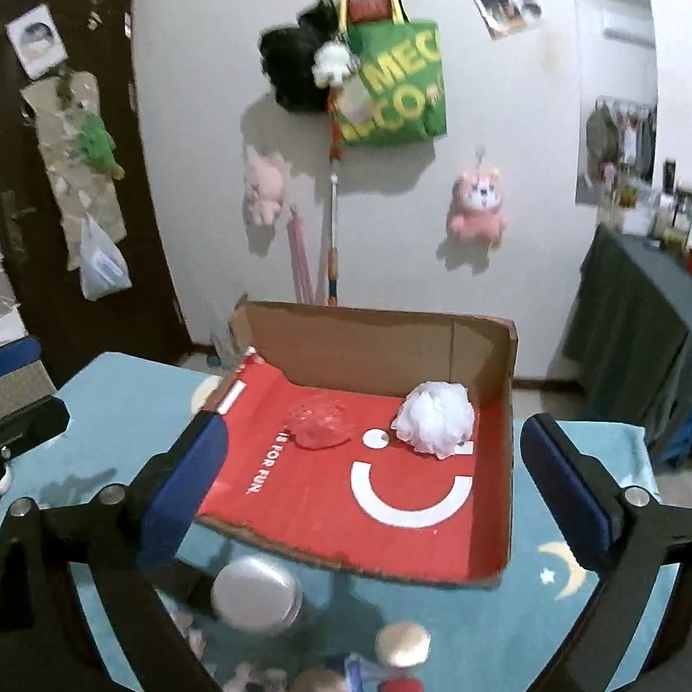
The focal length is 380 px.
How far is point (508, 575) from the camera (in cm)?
27.4
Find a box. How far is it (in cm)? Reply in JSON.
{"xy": [343, 505], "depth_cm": 35.9}
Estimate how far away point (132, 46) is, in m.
1.093
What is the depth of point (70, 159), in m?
0.949
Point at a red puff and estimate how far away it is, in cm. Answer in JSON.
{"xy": [319, 423], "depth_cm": 40.6}
